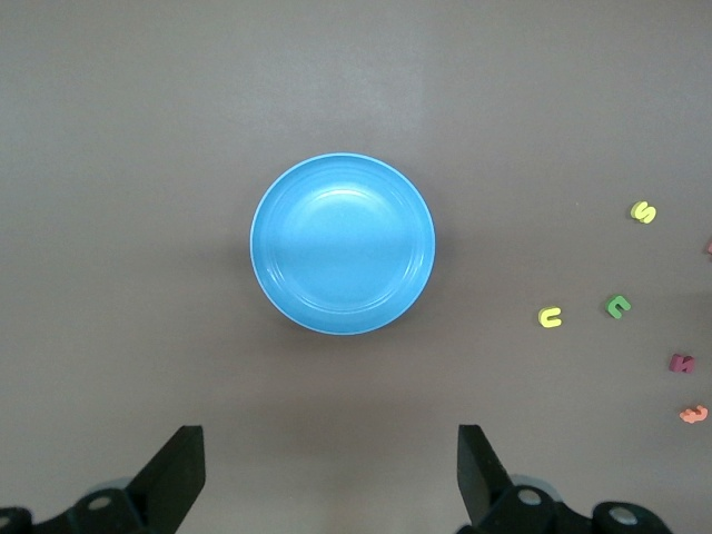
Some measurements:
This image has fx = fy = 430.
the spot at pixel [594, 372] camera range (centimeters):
53.5
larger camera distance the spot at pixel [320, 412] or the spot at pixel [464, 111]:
spot at pixel [320, 412]
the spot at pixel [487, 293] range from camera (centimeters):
50.3
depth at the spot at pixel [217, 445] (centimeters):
53.1
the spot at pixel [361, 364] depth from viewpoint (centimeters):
51.5
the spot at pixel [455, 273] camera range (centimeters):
49.5
